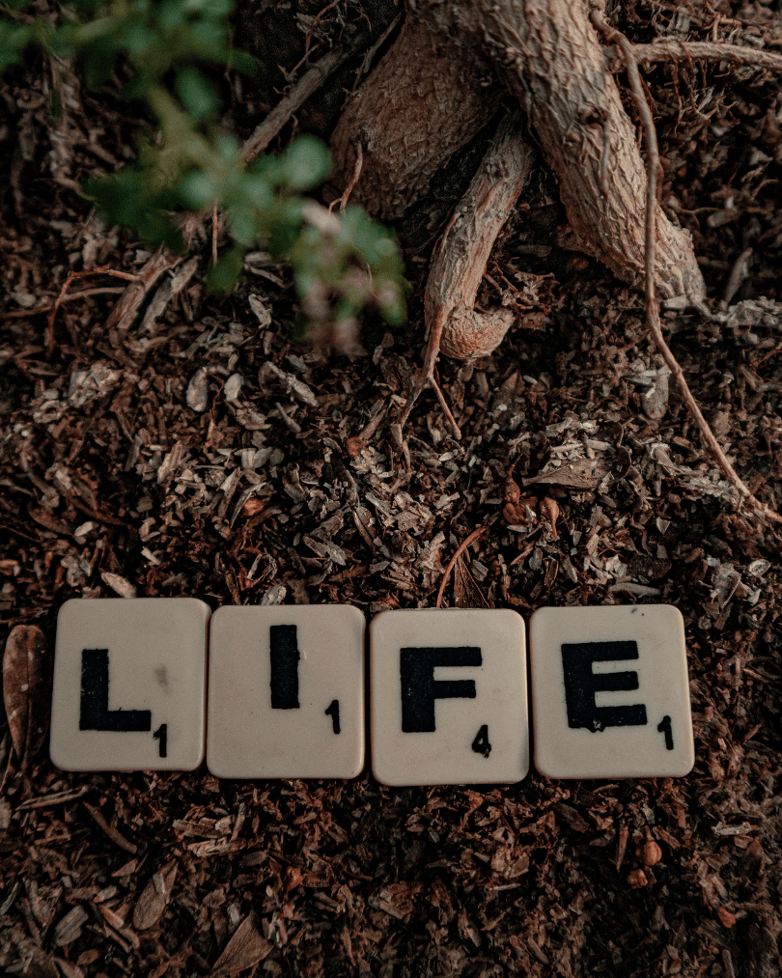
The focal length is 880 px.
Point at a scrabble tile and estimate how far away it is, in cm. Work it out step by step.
Location: (130, 684)
Opposite edges: (112, 769), (148, 598)
Apparent span = √((148 − 112)² + (769 − 598)²) = 175 px
True span ≈ 2.1 cm
Distance = focal length × true span / apparent span = 880 × 2.1 / 175 = 10.6 cm
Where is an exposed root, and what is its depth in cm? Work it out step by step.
Location: (472, 261)
Opposite edges: (402, 423), (516, 111)
Apparent span = √((516 − 402)² + (423 − 111)²) = 332 px
True span ≈ 4.0 cm
Distance = focal length × true span / apparent span = 880 × 4.0 / 332 = 10.6 cm
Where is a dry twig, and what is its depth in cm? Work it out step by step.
Location: (294, 100)
Opposite edges: (242, 157), (347, 45)
Apparent span = √((347 − 242)² + (157 − 45)²) = 154 px
True span ≈ 1.9 cm
Distance = focal length × true span / apparent span = 880 × 1.9 / 154 = 10.9 cm
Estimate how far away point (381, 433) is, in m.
0.113
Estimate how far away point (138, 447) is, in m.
0.112
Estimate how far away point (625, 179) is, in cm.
10.3
